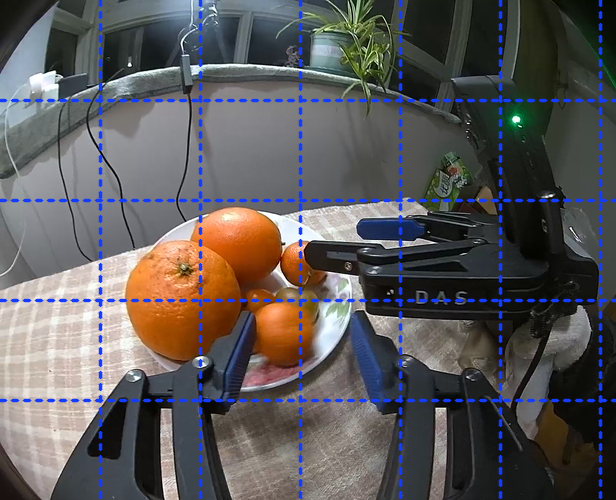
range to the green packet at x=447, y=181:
25.4 in.
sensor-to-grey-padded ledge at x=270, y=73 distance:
11.9 in.
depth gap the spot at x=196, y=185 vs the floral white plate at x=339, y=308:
8.5 in.
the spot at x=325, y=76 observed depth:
13.5 in.
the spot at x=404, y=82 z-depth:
46.1 in.
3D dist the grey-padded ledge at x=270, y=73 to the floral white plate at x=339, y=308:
14.7 in.
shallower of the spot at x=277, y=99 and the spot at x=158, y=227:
The spot at x=277, y=99.
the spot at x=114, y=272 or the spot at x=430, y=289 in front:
The spot at x=430, y=289.
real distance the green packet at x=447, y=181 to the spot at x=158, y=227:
32.1 in.
